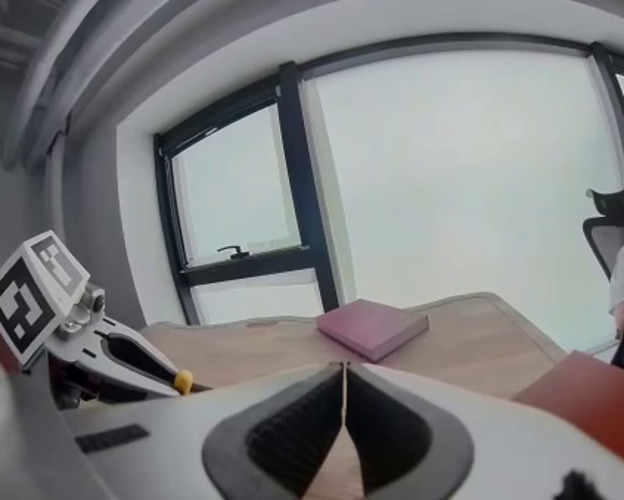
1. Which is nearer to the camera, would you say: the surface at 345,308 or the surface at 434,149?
surface at 345,308
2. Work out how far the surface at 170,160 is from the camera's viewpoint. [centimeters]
123.6
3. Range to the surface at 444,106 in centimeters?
77.2
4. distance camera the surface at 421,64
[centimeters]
77.1
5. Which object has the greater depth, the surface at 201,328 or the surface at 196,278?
surface at 196,278
